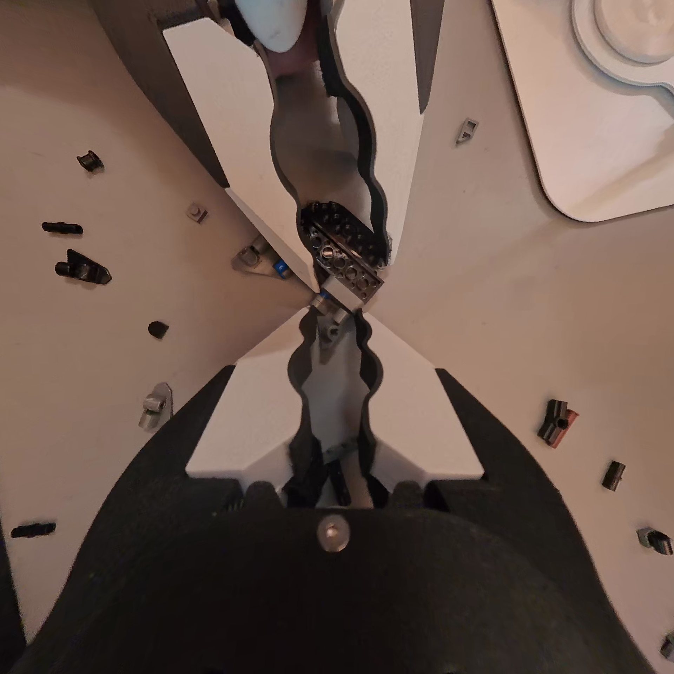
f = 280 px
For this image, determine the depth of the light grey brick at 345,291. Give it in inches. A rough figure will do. 6 inches
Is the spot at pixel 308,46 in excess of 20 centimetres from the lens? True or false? false
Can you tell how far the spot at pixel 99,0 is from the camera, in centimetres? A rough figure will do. 7 centimetres
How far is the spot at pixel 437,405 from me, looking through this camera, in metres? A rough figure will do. 0.08 metres
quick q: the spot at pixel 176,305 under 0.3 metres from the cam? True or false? true
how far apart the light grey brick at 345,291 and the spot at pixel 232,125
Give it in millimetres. 77 millimetres
